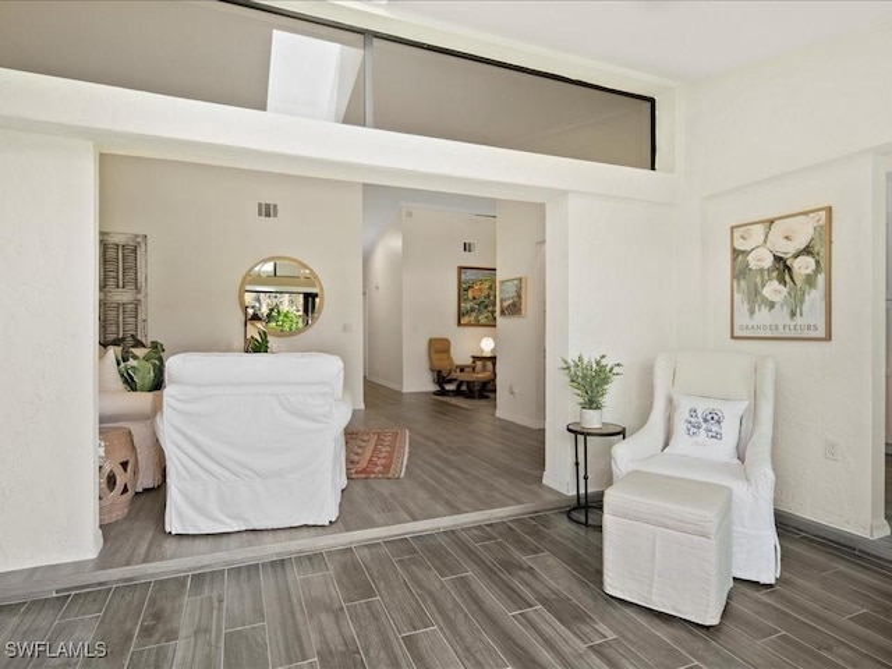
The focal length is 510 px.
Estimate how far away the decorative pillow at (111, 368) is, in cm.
374.0
